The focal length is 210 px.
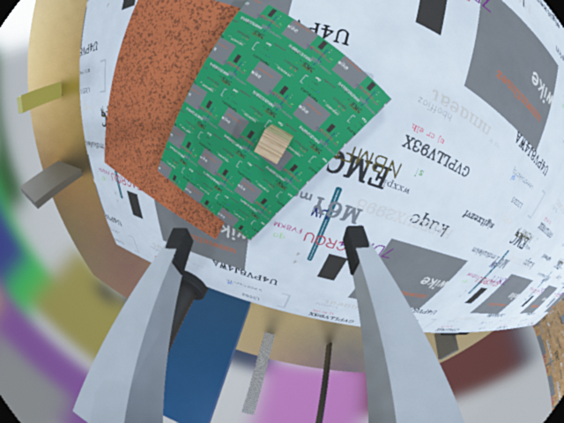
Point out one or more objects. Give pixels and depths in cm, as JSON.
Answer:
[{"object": "book", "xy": [256, 96], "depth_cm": 17.8}, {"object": "block", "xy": [273, 143], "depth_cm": 17.8}]

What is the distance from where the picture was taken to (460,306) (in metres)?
0.321

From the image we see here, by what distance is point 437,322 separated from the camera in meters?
0.366

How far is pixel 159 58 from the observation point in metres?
0.176

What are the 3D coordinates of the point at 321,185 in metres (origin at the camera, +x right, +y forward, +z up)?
(0.045, 0.238, 0.030)

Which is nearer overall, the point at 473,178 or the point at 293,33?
the point at 293,33

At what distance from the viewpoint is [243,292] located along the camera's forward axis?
0.403 metres

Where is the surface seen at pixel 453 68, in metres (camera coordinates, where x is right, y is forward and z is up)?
(0.176, 0.126, 0.147)

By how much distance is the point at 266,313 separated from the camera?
7.592 ft

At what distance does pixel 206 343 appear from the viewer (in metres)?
1.603

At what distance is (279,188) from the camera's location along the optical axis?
23.1 centimetres

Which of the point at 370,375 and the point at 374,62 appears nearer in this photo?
the point at 370,375

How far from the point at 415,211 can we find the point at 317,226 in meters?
0.132

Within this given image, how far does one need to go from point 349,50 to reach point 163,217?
14.27 inches

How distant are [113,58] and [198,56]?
0.541 feet

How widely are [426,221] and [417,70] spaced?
0.615 feet

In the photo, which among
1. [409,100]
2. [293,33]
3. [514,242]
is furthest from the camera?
[514,242]

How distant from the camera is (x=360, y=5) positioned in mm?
118
